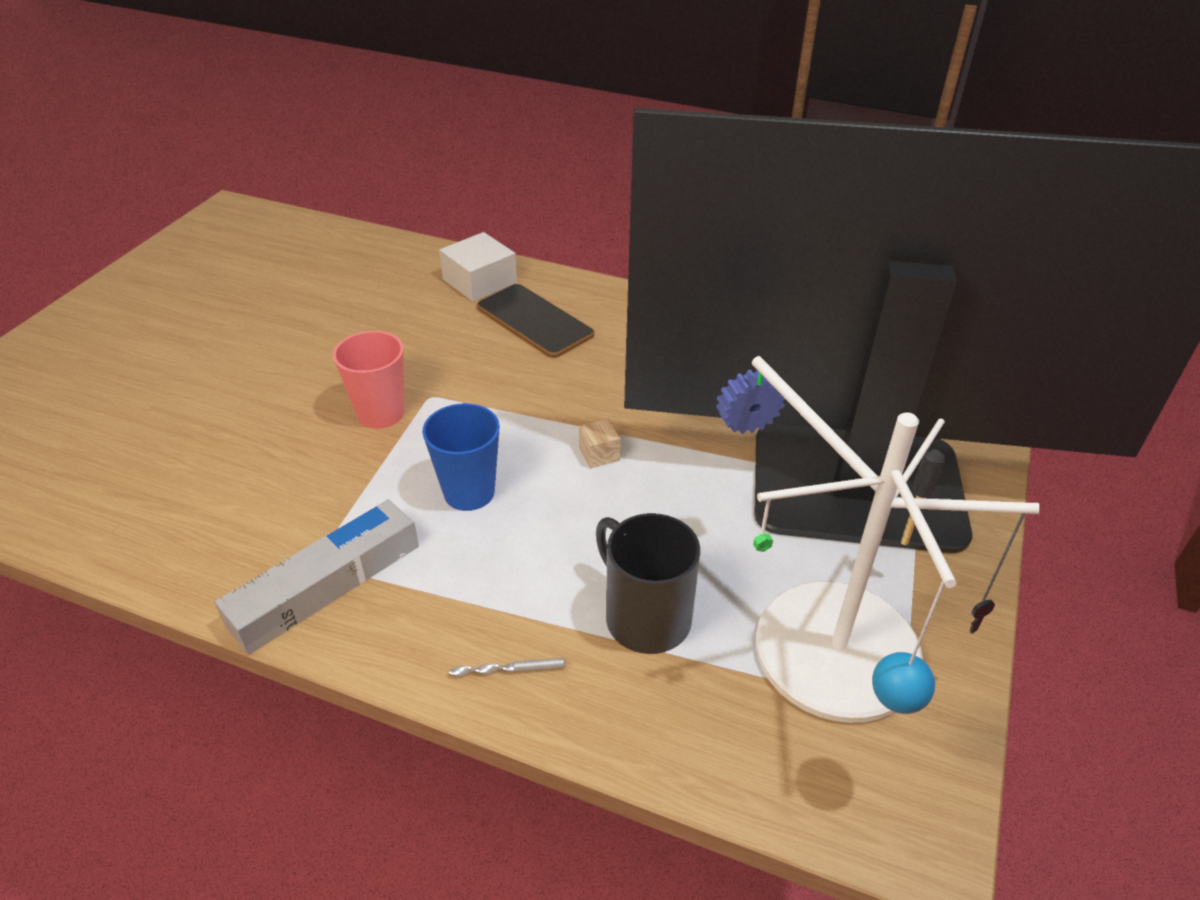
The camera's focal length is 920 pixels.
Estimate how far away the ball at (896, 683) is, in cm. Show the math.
Real span ~ 4.1 cm
Endpoints: (872, 683), (934, 683)
Apparent span = 934 - 872 = 62 px
Depth = focal length * real span / apparent span = 920 * 4.1 / 62 = 60.8 cm
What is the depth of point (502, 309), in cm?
122.7
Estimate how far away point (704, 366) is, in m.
0.91
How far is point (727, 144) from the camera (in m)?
0.76
